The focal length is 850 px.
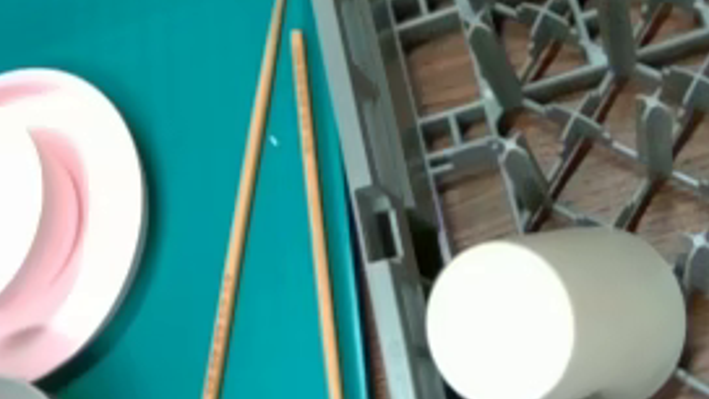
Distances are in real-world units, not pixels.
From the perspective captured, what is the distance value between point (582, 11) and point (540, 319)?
189 mm

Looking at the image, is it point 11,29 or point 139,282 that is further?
point 11,29

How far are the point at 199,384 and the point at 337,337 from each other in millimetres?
78

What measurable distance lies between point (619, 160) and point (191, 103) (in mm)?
232

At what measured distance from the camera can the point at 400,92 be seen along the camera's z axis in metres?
0.402

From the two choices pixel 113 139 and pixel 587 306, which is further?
pixel 113 139

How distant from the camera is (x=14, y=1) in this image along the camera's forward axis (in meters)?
0.542

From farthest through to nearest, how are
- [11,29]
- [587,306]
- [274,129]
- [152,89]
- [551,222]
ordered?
[11,29] → [152,89] → [274,129] → [551,222] → [587,306]

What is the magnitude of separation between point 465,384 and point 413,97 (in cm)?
18.4

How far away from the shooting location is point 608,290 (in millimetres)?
288

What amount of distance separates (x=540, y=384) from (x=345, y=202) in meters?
0.168

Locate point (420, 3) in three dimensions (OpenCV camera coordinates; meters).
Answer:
(0.034, -0.098, 0.426)

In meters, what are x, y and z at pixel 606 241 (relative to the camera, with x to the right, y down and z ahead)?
(0.094, 0.016, 0.317)

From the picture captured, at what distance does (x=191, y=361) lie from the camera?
0.435 meters

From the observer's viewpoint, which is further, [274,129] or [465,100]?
[274,129]

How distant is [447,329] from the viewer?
28.8 cm

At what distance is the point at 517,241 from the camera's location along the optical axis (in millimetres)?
287

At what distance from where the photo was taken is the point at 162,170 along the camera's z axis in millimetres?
469

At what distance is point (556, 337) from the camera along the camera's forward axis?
27.0 centimetres

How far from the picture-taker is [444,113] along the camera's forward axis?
40.7cm

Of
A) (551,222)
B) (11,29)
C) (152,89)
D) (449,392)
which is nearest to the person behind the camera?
(449,392)

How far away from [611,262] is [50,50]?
373mm

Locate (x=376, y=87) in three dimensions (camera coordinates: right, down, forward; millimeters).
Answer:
(10, -48, 366)
